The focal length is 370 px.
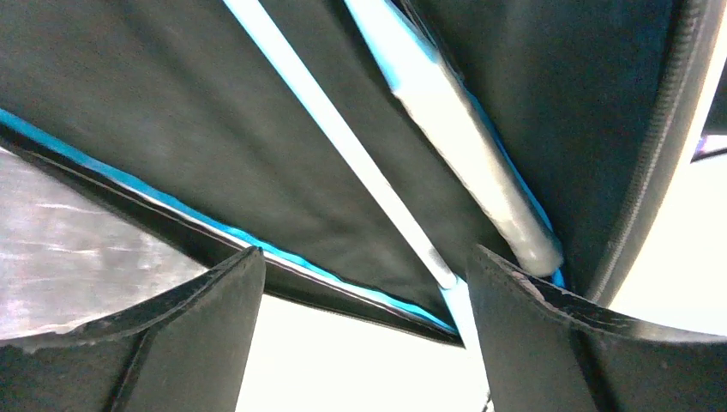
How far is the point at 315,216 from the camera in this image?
17.8 centimetres

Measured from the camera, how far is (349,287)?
7.70 inches

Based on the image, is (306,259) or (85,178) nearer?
(85,178)

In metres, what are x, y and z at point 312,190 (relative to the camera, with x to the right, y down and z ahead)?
(-0.027, -0.008, 0.174)

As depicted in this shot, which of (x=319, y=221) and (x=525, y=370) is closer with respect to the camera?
(x=525, y=370)

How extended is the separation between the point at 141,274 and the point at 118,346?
100 millimetres

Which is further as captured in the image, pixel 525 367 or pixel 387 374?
pixel 387 374

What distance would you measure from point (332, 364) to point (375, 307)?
37mm

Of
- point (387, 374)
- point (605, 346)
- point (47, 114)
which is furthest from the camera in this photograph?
point (387, 374)

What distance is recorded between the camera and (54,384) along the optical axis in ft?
0.167

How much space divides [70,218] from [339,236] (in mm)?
108

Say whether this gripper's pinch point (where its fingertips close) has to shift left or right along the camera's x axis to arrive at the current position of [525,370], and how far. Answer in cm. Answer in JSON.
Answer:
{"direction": "right", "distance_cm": 4.0}

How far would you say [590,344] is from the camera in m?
0.064

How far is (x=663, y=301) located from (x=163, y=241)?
43.5 cm

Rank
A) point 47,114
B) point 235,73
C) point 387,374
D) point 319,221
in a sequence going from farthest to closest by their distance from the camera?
point 387,374, point 319,221, point 235,73, point 47,114

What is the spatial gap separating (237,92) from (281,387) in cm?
14.2

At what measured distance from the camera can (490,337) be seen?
0.114m

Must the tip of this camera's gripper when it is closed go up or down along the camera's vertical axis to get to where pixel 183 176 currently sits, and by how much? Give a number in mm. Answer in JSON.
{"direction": "up", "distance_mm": 31}

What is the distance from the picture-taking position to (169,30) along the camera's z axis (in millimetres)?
136

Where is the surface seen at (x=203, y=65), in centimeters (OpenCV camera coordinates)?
(-6.5, -5.5, 14.4)

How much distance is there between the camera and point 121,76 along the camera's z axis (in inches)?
5.17

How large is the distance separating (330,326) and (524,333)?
123 millimetres

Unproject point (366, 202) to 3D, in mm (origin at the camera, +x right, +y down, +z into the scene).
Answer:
(-1, -2, 188)

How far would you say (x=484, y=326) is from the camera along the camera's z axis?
0.392 ft

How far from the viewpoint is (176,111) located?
0.465ft

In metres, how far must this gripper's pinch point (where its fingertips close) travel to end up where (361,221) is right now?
0.042

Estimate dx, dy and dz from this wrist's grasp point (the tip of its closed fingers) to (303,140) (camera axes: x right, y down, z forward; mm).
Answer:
(-28, -49, 18)
